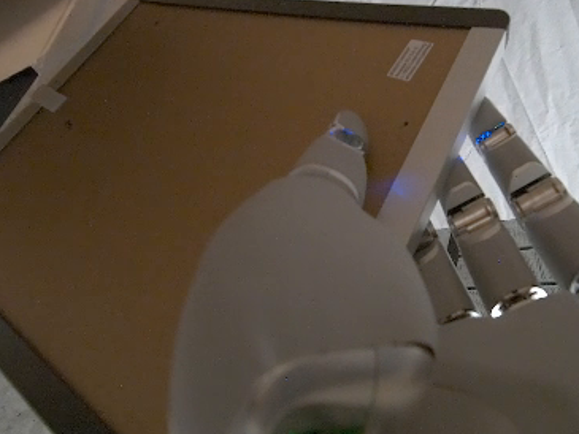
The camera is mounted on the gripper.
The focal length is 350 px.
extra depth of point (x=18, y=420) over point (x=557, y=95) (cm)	20.6
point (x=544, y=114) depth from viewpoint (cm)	59.3
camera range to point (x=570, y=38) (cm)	49.6
